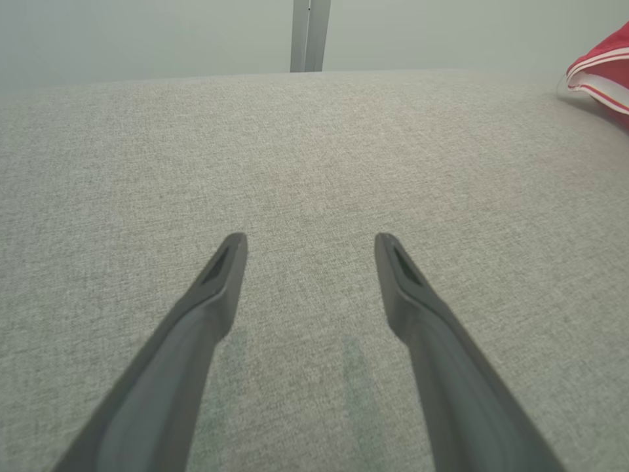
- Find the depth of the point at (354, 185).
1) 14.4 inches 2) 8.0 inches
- 2
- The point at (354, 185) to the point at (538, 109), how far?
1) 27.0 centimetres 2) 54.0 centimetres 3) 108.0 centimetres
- 1
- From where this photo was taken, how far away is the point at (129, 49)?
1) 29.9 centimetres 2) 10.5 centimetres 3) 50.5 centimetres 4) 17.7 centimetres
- 3
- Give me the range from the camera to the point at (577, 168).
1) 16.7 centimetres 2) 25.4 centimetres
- 2
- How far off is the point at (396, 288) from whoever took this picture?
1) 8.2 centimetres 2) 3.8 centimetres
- 1
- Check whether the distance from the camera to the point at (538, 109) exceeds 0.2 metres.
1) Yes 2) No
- 1
